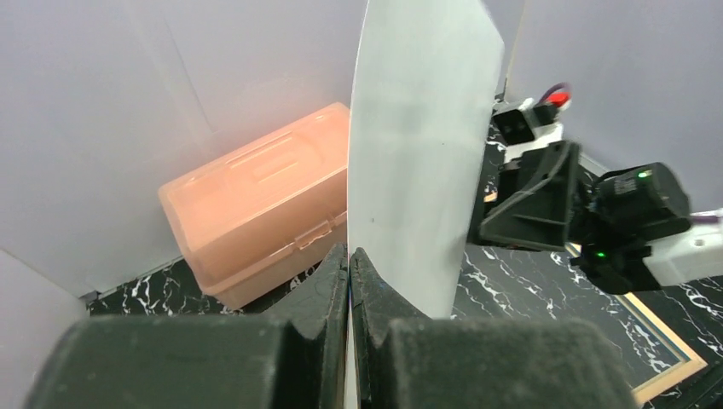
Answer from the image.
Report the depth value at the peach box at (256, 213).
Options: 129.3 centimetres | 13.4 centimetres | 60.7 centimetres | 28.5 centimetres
60.7 centimetres
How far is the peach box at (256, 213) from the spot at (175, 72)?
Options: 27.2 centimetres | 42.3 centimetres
27.2 centimetres
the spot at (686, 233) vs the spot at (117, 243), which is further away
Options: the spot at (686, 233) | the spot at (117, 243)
the spot at (117, 243)
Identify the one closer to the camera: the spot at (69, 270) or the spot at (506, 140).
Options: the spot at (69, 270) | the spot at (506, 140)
the spot at (506, 140)
